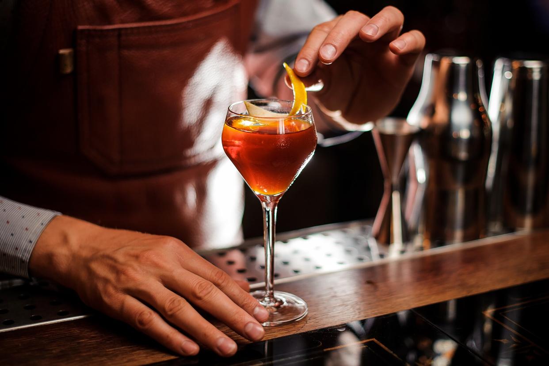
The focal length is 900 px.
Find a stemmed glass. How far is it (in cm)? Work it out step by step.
Location: (270, 177)
Edge pixels: (265, 99), (280, 323)
Apparent size = √((280 - 265)² + (323 - 99)²) = 225 px
True size ≈ 16.3 cm
Distance from the camera = focal length × true size / apparent size = 900 × 16.3 / 225 = 65.2 cm
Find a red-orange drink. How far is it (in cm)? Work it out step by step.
Location: (268, 151)
Edge pixels: (223, 146), (311, 154)
Apparent size = √((311 - 223)² + (154 - 146)²) = 88 px
True size ≈ 6.4 cm
Distance from the camera = focal length × true size / apparent size = 900 × 6.4 / 88 = 65.5 cm
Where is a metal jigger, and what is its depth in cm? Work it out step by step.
Location: (390, 168)
Edge pixels: (390, 253), (393, 118)
Apparent size = √((393 - 390)² + (253 - 118)²) = 135 px
True size ≈ 12.2 cm
Distance from the camera = focal length × true size / apparent size = 900 × 12.2 / 135 = 81.3 cm
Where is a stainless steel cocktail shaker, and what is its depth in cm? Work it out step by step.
Location: (451, 149)
Edge pixels: (451, 57), (451, 241)
Apparent size = 241 - 57 = 184 px
True size ≈ 16.9 cm
Distance from the camera = focal length × true size / apparent size = 900 × 16.9 / 184 = 82.7 cm
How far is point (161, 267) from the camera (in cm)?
63.5
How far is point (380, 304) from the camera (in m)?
0.691
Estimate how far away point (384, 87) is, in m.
0.805
